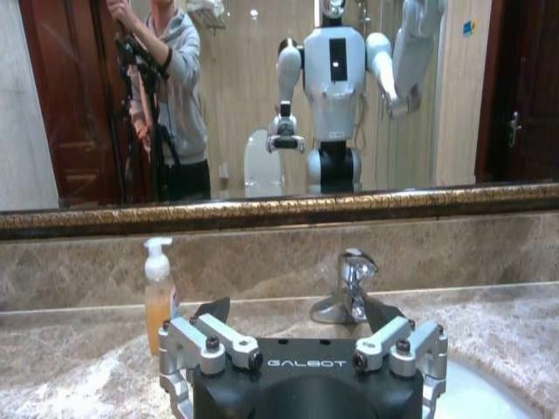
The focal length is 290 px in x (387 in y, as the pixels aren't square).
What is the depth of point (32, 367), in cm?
40.5
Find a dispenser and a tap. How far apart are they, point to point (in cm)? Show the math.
Dispenser: pixel (159, 292), depth: about 41.8 cm
Tap: pixel (349, 289), depth: about 42.6 cm
Difference in the image plane: about 28.3 cm
Depth difference = 42.6 - 41.8 = 0.8 cm
Total distance = sqrt(difference in the image plane^2 + depth difference^2) = sqrt(28.3^2 + 0.8^2) = 28.3 cm
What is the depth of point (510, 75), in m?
1.194
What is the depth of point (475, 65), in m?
1.356
